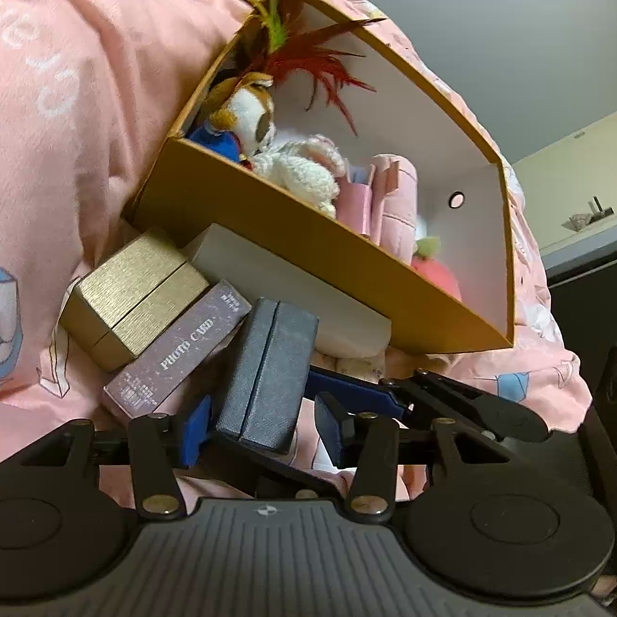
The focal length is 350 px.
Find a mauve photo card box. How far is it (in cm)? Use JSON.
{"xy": [170, 359], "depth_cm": 16.2}
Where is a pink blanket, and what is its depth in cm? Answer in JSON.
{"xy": [28, 116], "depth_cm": 8.8}
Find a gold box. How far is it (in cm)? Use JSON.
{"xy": [126, 303], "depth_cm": 15.2}
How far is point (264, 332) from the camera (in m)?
0.167
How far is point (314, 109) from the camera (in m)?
0.319
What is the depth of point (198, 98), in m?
0.147
